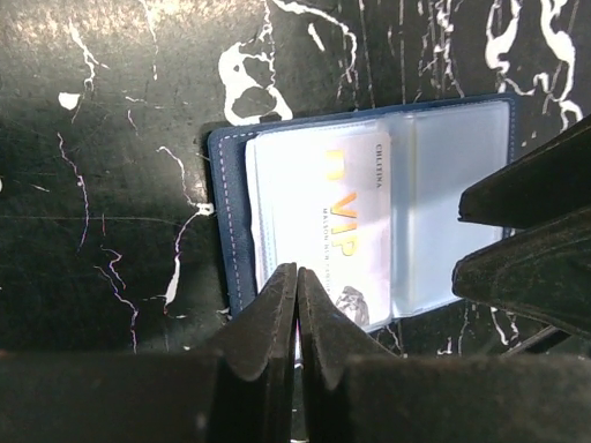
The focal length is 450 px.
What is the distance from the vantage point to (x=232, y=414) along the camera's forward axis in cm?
3.8

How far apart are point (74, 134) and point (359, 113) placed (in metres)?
0.11

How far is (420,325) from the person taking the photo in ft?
0.78

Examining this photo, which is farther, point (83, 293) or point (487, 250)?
point (83, 293)

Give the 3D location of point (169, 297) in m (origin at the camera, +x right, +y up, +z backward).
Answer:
(-0.048, -0.029, -0.173)

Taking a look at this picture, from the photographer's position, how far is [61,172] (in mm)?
147

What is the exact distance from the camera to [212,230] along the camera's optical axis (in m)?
0.17

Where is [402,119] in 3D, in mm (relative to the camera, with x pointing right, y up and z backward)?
(44, 42, -187)

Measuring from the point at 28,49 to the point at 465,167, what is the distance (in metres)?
0.18

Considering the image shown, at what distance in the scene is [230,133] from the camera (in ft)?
0.54

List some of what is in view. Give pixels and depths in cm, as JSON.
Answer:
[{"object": "pale gold-lettered VIP card", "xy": [322, 220], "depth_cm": 18.1}]

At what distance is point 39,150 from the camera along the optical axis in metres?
0.14

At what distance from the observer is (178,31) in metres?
0.15

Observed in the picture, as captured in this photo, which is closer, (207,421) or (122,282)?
(207,421)

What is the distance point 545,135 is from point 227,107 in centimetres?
17.9

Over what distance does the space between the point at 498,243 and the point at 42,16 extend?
154mm

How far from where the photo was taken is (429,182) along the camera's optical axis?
0.20 meters
